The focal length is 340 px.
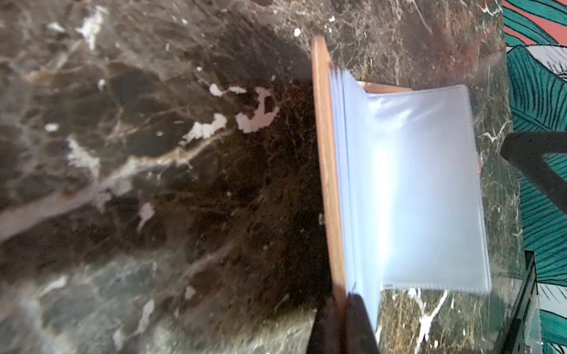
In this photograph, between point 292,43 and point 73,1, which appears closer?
point 73,1

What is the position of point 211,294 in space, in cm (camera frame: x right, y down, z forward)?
(-2.1, 3.2, 11.8)

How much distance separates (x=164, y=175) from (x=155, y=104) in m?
0.019

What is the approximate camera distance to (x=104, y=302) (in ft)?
0.324

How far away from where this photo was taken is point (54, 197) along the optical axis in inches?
3.55

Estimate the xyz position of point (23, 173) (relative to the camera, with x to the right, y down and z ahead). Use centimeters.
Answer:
(-5.5, -0.2, 8.6)

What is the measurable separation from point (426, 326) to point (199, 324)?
18.5cm

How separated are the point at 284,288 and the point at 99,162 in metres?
0.076

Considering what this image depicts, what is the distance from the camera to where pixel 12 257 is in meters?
0.086

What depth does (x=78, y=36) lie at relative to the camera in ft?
0.296

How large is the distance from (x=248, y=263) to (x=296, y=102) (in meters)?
0.061

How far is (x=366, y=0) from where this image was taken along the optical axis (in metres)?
0.184

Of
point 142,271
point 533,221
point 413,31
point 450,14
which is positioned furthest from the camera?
point 533,221

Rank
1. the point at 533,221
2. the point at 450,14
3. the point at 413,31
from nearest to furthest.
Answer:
1. the point at 413,31
2. the point at 450,14
3. the point at 533,221

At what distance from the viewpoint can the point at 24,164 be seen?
0.086 m

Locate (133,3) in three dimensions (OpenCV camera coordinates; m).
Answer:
(-0.041, -0.046, 0.098)

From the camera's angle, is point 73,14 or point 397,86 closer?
point 73,14

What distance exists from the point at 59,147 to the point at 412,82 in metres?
0.209

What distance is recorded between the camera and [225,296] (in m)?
0.121

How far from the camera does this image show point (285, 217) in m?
0.139

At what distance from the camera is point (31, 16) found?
84 mm

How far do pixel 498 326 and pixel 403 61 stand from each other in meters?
0.331

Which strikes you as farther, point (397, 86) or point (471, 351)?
point (471, 351)
